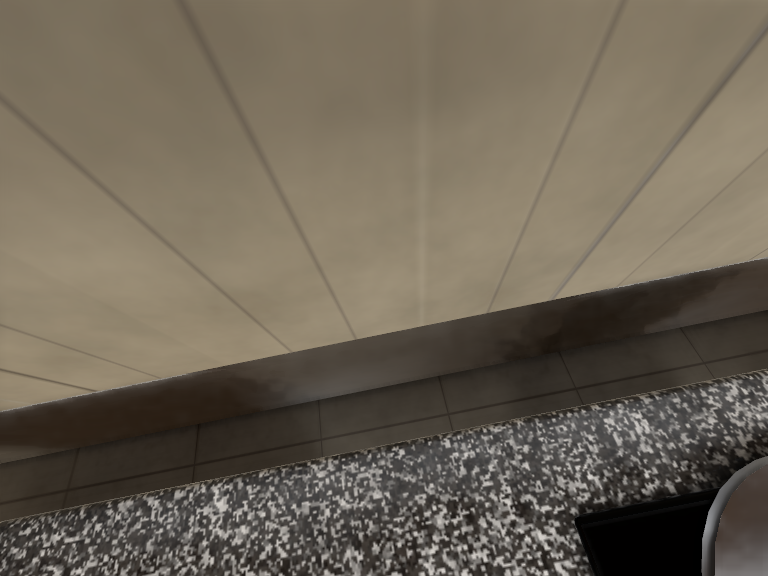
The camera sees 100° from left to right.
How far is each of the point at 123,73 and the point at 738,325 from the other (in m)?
1.929

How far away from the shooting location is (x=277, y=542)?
1.145 feet

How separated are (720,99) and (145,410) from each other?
1.380 m

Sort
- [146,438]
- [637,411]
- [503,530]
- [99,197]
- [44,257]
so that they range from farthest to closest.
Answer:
1. [146,438]
2. [637,411]
3. [503,530]
4. [44,257]
5. [99,197]

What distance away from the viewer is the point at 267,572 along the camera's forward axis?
1.107 ft

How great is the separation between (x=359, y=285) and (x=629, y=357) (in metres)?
1.383

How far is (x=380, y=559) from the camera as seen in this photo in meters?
0.333

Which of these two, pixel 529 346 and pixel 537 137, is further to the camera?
pixel 529 346

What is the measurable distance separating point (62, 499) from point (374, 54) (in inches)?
73.62

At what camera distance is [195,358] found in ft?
1.453

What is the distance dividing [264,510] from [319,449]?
93.7 cm

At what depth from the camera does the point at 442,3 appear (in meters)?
0.147

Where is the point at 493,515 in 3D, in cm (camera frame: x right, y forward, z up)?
(11.6, 34.1, -24.2)

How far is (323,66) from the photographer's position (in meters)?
0.160

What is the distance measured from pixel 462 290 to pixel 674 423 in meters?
0.279

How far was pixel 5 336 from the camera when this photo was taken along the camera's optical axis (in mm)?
317

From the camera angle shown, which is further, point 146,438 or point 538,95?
point 146,438

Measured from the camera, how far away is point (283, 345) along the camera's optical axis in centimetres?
45.7

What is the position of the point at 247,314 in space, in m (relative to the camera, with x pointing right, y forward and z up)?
(-0.154, 0.362, -0.030)

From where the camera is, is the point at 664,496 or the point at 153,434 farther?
the point at 153,434

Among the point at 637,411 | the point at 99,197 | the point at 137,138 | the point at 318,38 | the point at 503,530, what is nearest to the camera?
the point at 318,38

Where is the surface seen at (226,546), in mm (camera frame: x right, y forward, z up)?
(-172, 352, -283)

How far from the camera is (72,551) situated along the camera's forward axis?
1.195 ft
